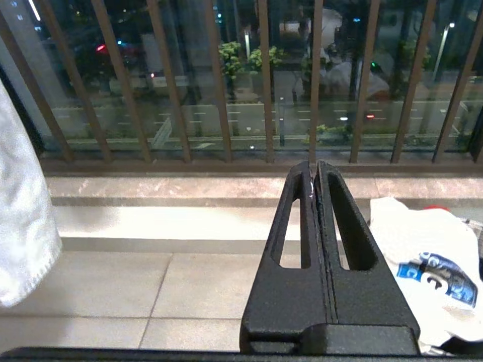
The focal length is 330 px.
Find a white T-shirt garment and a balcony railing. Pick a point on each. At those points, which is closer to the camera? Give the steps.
White T-shirt garment: at (427, 242), depth ≈ 63.4 cm
Balcony railing: at (431, 86), depth ≈ 88.4 cm
Depths: 63.4 < 88.4
Closer: white T-shirt garment
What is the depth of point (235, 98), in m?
0.91
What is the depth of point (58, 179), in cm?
102.7
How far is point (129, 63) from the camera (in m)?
0.85
